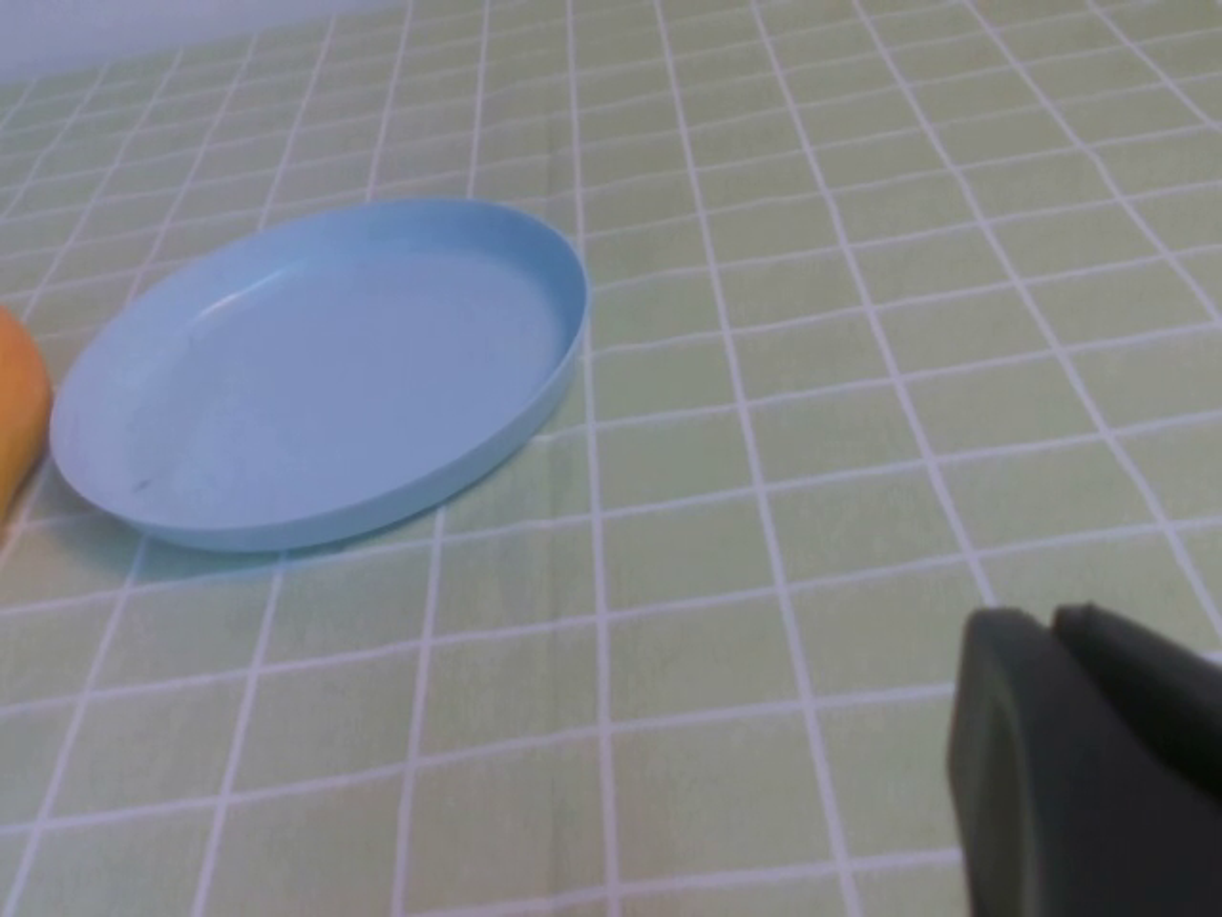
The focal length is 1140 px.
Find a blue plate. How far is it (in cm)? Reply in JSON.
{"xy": [327, 362], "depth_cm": 40.7}
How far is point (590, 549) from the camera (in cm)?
32.2
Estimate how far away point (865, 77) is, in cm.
51.9
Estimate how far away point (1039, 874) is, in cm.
7.1
